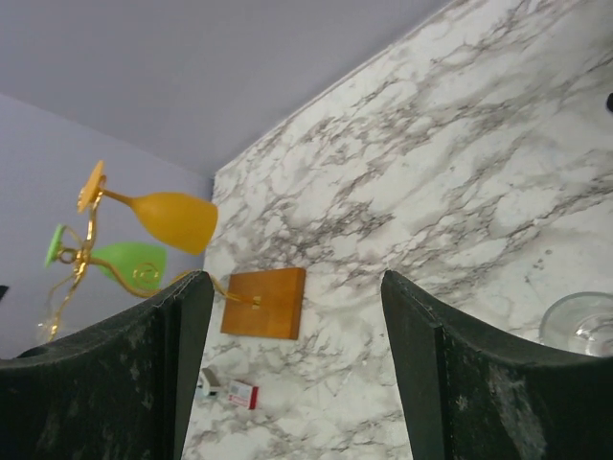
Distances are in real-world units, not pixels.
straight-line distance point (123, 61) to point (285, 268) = 50.5 cm
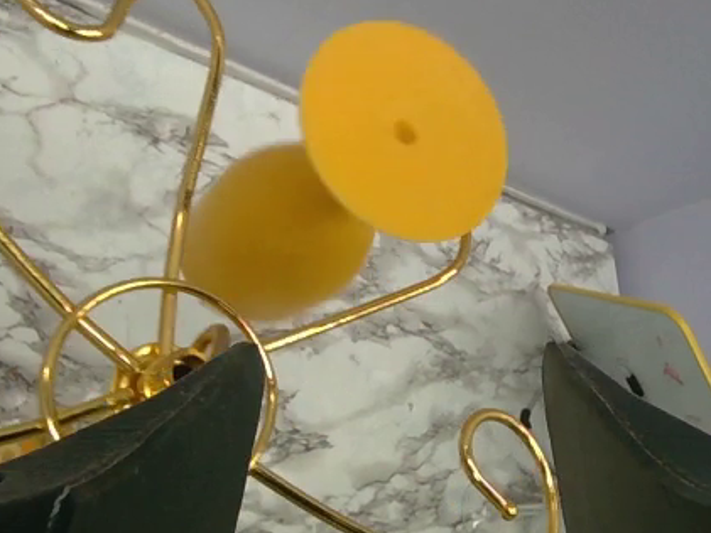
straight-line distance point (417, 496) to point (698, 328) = 55.0 cm
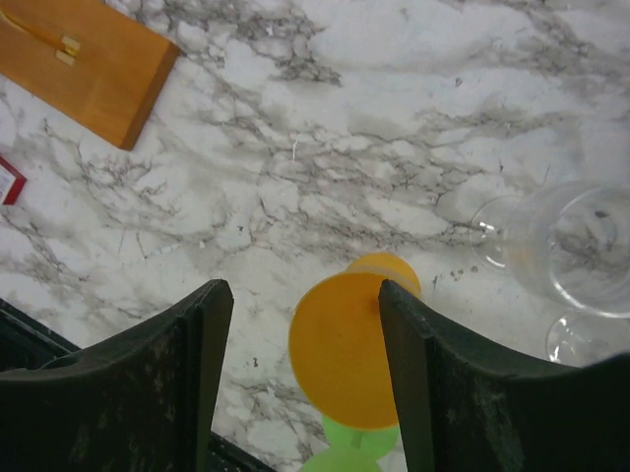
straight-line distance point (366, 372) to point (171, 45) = 35.9 cm
